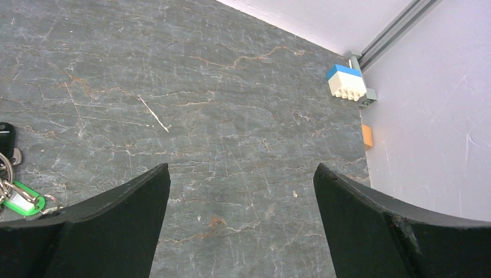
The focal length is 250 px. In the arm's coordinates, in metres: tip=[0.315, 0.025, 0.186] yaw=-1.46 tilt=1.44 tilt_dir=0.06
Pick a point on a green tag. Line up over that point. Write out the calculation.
Green tag: at (15, 202)
Spot straight below the gripper: (189, 227)
Error right in the image ≈ -0.172 m
Error up in the image ≈ 0.009 m
Image right, in the arm's axes = (cos(yaw), sin(yaw)) = (cos(-1.46), sin(-1.46)) = (0.111, -0.994)
Image up, in the arm's axes = (-sin(yaw), cos(yaw)) = (0.994, 0.111)
Move = error right × image right + error up × image up = -0.172 × (0.111, -0.994) + 0.009 × (0.994, 0.111) = (-0.010, 0.172) m
Target = tip + move = (0.315, 0.025) + (-0.010, 0.172) = (0.305, 0.197) m
Length of the move = √((-0.010)² + 0.172²) = 0.172 m
Already lined up (within 0.02 m)? 0.172 ≥ 0.02, so no
